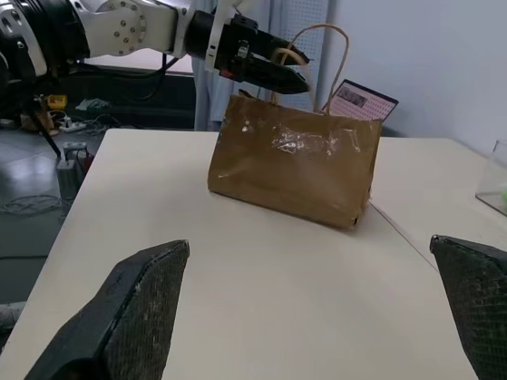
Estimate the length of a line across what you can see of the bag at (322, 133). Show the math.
Actual size ≈ 19.0 cm
Opposite edges: (227, 107), (377, 148)
Size in the image = √((377 - 227)² + (148 - 107)²) = 156 px
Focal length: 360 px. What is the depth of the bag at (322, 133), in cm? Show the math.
Depth = focal length · actual size / size in the image = 360 · 19.0 / 156 = 43.8 cm
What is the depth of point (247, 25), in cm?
37.1
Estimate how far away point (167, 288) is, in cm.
8.6
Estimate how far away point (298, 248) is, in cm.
38.2
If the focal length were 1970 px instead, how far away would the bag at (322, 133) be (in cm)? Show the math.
Depth = focal length · actual size / size in the image = 1970 · 19.0 / 156 = 239.9 cm
